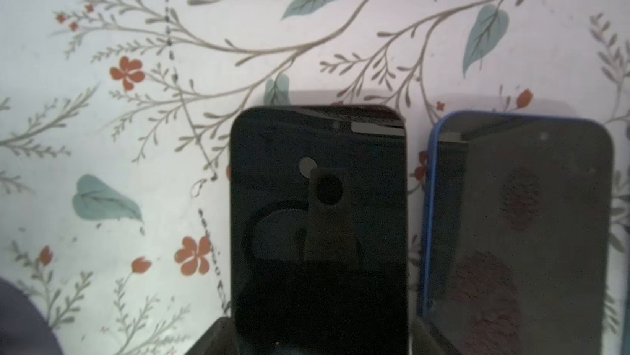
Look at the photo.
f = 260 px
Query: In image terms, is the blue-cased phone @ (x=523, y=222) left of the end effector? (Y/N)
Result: N
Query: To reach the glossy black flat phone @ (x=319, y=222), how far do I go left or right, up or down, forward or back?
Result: Shift 0.001 m left, 0.030 m up and 0.022 m forward.
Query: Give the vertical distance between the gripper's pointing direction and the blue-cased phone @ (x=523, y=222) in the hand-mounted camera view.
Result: Jog 0.029 m up.
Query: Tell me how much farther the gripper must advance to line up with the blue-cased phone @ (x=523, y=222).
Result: 0.024 m along the approach axis.
